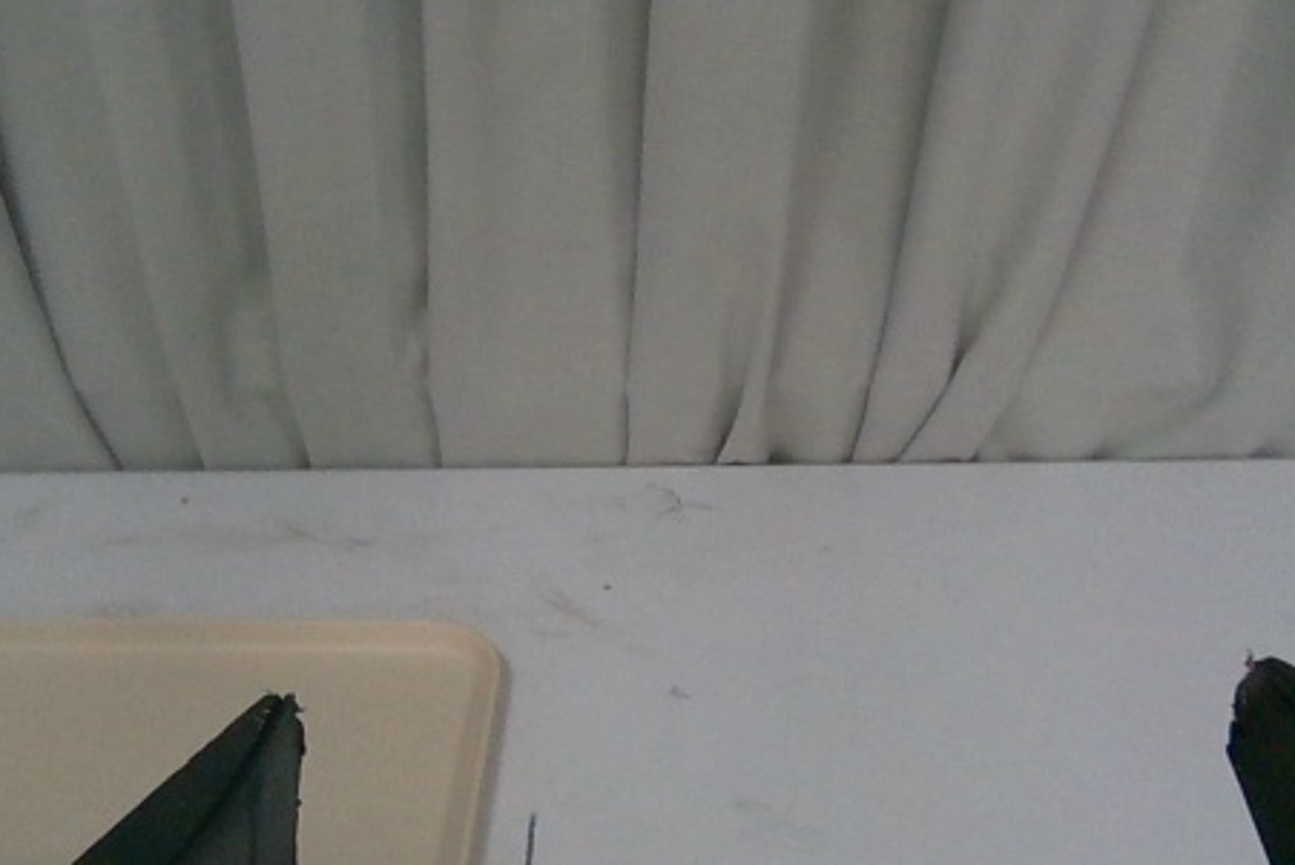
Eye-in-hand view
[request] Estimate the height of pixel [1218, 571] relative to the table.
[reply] 0.0 inches.
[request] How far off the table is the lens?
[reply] 13.1 inches.
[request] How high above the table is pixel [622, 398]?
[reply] 2.0 inches.
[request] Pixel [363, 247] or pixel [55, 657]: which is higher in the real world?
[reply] Pixel [363, 247].
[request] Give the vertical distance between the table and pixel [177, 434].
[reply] 1.0 inches.
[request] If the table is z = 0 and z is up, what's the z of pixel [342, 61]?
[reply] 9.1 inches.
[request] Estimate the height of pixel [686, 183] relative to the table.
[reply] 7.0 inches.
